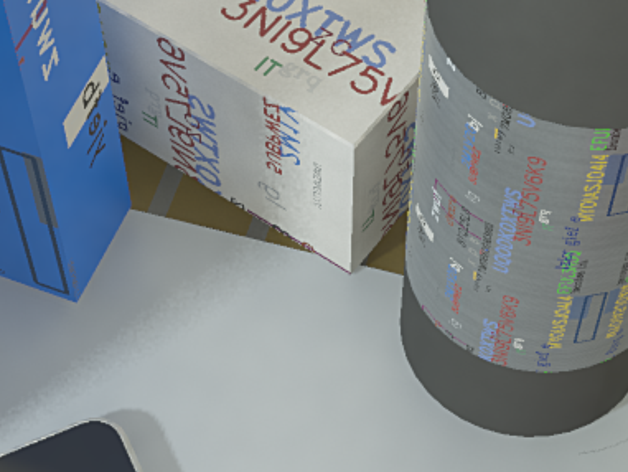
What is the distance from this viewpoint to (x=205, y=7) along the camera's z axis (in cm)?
48.3

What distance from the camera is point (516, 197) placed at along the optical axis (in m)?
0.383

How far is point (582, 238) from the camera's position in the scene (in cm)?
39.1

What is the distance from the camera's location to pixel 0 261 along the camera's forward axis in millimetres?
502

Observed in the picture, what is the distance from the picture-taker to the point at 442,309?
44.5 cm
